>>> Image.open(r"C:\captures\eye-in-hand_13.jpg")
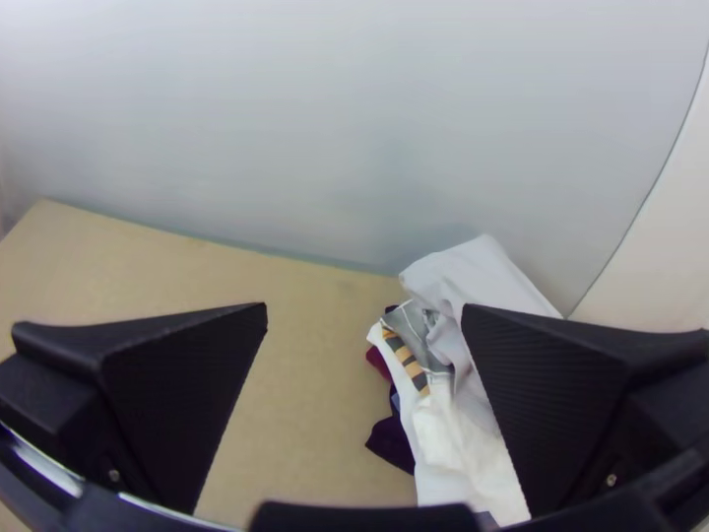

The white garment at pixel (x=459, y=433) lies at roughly 30.3 cm from the camera.
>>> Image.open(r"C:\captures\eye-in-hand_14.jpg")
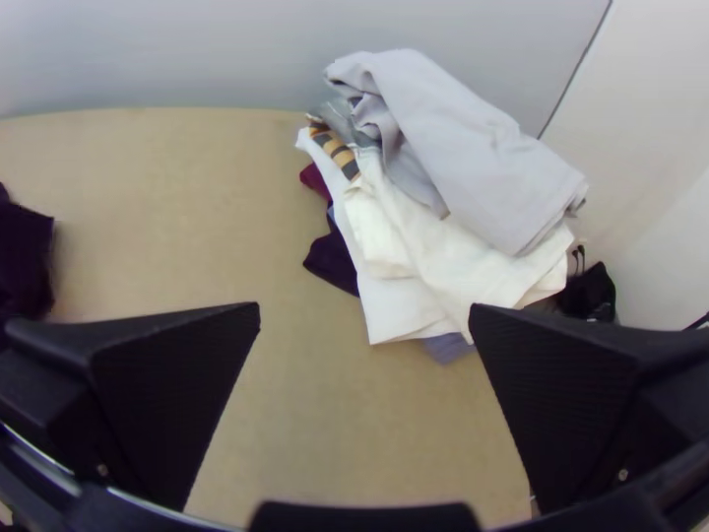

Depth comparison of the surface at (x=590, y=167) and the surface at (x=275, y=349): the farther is the surface at (x=590, y=167).
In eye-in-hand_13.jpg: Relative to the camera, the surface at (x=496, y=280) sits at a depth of 36.7 cm.
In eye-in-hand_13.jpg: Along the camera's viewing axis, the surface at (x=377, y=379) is 47.7 cm out.
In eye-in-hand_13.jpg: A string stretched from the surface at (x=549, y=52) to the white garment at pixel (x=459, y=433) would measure 51.1 cm.
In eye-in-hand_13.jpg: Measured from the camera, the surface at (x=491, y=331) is 9.0 cm away.
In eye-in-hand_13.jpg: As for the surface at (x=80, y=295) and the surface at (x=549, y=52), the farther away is the surface at (x=80, y=295).
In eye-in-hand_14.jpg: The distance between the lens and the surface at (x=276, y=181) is 46.4 cm.
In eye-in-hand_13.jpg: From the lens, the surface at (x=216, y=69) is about 42.9 cm away.
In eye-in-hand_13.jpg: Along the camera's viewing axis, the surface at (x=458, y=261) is 39.0 cm out.
